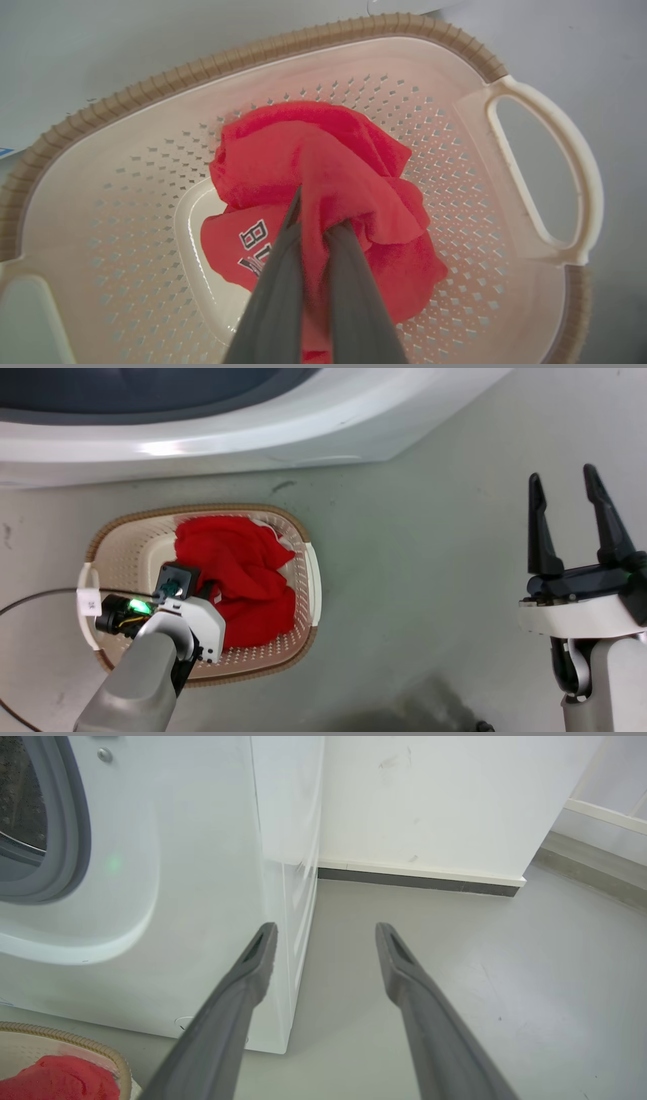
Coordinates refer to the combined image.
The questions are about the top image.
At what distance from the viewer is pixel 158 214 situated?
213 millimetres

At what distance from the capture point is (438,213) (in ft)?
0.798

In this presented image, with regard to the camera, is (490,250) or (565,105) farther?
(565,105)

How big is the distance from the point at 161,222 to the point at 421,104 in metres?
0.243

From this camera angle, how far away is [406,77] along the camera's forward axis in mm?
184

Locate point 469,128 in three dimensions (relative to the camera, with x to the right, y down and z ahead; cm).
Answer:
(11.1, -3.5, 18.5)

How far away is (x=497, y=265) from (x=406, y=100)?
0.149 metres

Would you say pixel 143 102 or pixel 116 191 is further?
pixel 116 191

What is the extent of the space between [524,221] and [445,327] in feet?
0.343

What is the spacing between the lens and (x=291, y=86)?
0.567 ft

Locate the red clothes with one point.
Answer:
(313,147)

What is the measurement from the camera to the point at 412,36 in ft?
0.503

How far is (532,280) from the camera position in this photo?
164 millimetres

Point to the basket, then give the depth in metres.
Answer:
[252, 51], 0.133 metres

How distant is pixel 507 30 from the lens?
0.316 m

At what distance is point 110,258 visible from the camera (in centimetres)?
16.7

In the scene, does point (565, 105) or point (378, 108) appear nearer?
point (378, 108)

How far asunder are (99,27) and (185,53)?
60mm

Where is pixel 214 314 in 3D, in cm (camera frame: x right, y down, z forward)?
(-10.7, 14.0, 24.8)
